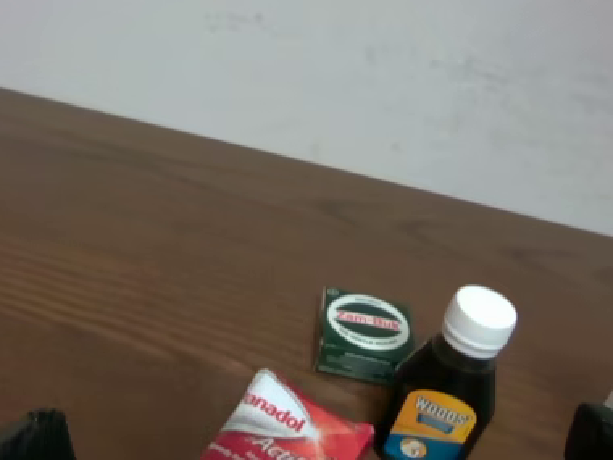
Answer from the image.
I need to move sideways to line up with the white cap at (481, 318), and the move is 7.8 cm to the right.
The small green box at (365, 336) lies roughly 24.6 cm from the fingertips.
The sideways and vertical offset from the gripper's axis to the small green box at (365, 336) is 3.8 cm to the right and 12.7 cm down.
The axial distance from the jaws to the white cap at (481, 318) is 12.4 cm.
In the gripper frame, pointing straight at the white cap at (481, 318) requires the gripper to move down.
